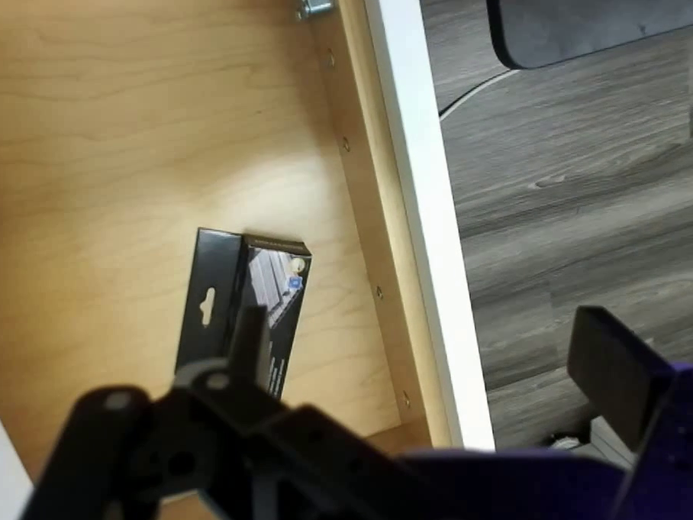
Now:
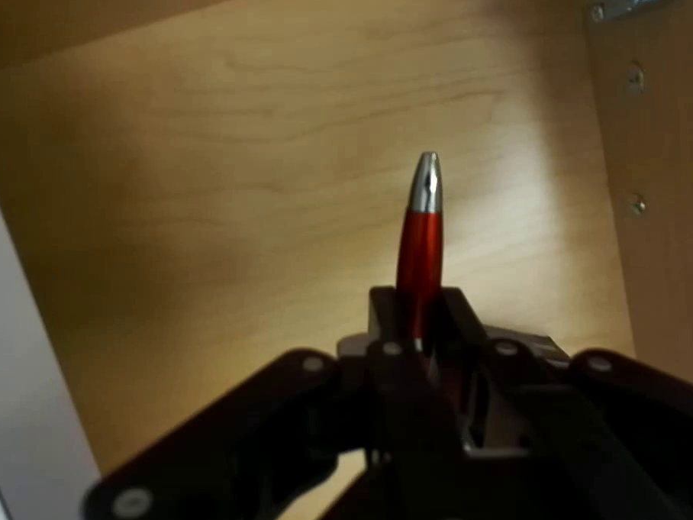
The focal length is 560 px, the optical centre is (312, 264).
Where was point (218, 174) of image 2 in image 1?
[41, 126]
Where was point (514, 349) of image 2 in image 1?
on the gripper
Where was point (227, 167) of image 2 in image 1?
[47, 120]
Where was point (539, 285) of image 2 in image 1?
[295, 206]
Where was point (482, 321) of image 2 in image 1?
[257, 234]
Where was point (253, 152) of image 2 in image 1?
[68, 108]
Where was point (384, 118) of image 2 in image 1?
[170, 83]
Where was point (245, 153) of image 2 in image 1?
[62, 109]
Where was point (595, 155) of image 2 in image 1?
[324, 111]
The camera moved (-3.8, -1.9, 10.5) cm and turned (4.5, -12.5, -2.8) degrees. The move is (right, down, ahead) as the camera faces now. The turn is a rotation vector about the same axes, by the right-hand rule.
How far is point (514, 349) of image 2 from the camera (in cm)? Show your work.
Same point in image 1: it moves with the camera, so can't triangulate
Depth by eye ≈ 12.7 cm
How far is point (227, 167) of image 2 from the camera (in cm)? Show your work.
Same point in image 1: (47, 120)
Lens distortion: small
Corrected for the turn = (47, 120) rotated by (-4.5, 12.5, 2.8) degrees = (193, 166)
Disparity in x = 193 − 227 = -34 px
Pixels from centre = 193 − 312 = -119 px
Depth = (focal length × move right − pixels from centre × move ahead) ÷ disparity = (560 × (-3.8) − (-119) × 10.5) ÷ (-34) = (-2128 − (-1249.5)) ÷ (-34) = -878.5 ÷ (-34) = 25.8 cm
